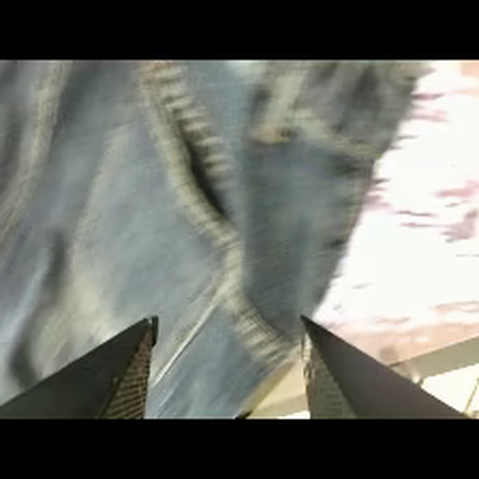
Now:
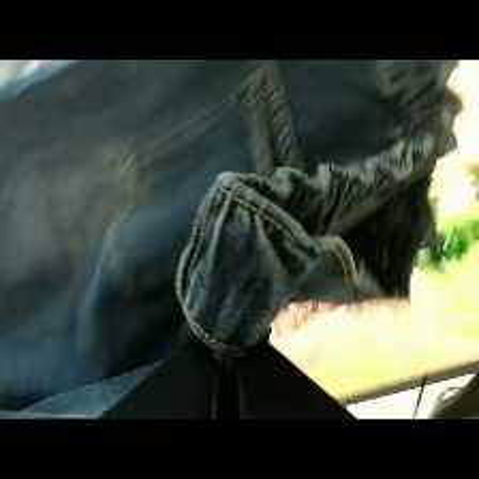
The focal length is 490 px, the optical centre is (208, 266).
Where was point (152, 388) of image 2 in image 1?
on the gripper
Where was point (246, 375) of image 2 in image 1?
on the gripper
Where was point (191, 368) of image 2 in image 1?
on the gripper
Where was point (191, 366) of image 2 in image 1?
on the gripper
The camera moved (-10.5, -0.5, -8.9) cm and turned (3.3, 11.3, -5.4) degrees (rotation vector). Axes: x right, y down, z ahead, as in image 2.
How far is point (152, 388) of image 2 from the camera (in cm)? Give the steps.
Same point in image 1: it moves with the camera, so can't triangulate
Estimated depth ≈ 11.3 cm
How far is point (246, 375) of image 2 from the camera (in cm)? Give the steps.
Same point in image 1: it moves with the camera, so can't triangulate
Estimated depth ≈ 12.1 cm
